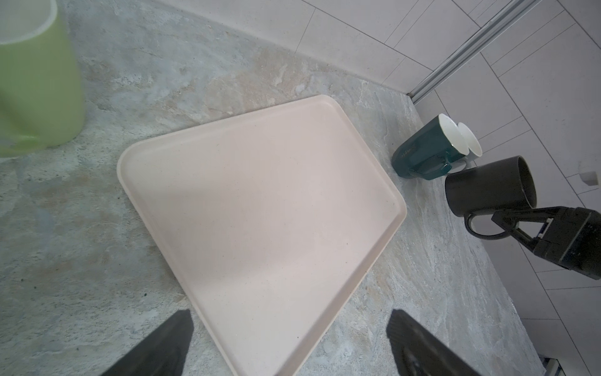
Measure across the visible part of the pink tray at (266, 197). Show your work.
Real size ≈ 27.6 cm
Opposite edges: (219, 120), (336, 316)
Size in pixels = sqrt((336 - 219)^2 + (316 - 120)^2) = 228 px
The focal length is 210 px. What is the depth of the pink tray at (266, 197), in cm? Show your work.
Depth = focal length * real size / size in pixels = 210 * 27.6 / 228 = 25.4 cm
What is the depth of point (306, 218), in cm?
29.4
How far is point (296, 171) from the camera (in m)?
0.318
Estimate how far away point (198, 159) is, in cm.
25.1
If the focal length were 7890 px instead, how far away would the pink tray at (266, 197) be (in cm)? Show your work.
Depth = focal length * real size / size in pixels = 7890 * 27.6 / 228 = 955.1 cm
